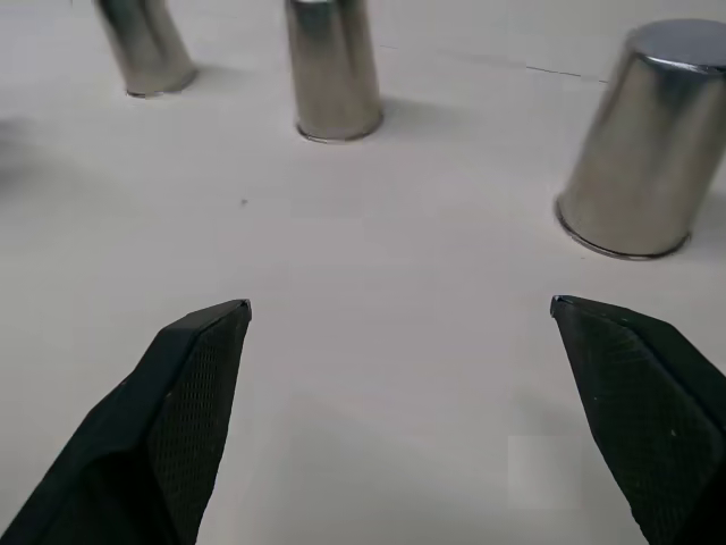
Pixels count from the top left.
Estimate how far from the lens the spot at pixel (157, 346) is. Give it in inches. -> 2.9 inches
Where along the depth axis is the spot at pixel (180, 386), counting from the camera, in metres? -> 0.066 metres
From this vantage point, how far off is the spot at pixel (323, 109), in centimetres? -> 28.5 centimetres
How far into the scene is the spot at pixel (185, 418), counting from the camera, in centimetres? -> 6.6 centimetres
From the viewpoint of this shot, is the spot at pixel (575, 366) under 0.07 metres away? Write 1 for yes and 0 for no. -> 0
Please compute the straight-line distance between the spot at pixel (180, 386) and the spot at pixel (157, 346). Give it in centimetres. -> 1.1 centimetres
